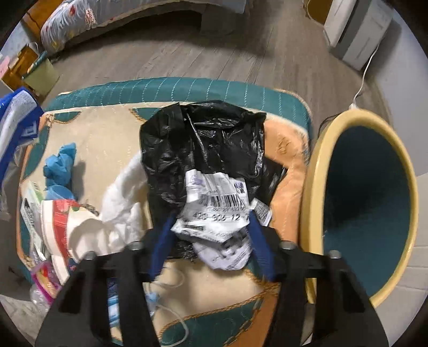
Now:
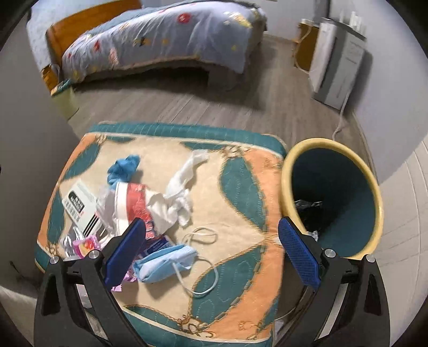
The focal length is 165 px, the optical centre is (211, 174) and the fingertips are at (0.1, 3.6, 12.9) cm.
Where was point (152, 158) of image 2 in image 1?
[97, 142]
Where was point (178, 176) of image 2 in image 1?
[120, 184]
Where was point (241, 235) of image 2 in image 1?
[224, 283]
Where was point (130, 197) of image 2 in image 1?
[57, 223]
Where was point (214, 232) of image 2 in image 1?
[181, 275]
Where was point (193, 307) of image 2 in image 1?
out of view
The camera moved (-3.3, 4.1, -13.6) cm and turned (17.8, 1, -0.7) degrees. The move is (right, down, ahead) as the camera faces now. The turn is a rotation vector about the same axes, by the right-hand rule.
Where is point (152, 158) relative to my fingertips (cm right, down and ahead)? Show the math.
Same point in image 1: (97, 142)
Lens distortion: too large to triangulate
Depth ≈ 30.5 cm
Right of the camera ≈ -11.5 cm
Down from the camera ≈ -3.1 cm
From the fingertips = (right, down, depth) - fingertips = (-11.5, -3.1, 30.5) - (0.1, 3.6, 12.9) = (-11.6, -6.7, 17.6) cm
Between the fingers? no
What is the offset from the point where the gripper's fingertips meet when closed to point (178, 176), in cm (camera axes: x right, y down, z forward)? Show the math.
Same point in image 1: (120, 184)
Lens distortion: too large to triangulate
Depth ≈ 25.0 cm
Right of the camera = (x - centre x) × depth / focal length = (178 - 211) × 25.0 / 165 = -5.0 cm
Down from the camera = (y - centre y) × depth / focal length = (176 - 174) × 25.0 / 165 = 0.3 cm
From the fingertips = (right, down, depth) - fingertips = (-5.0, 0.3, 25.0) - (0.1, 3.6, 12.9) = (-5.1, -3.3, 12.1) cm
Between the fingers? no
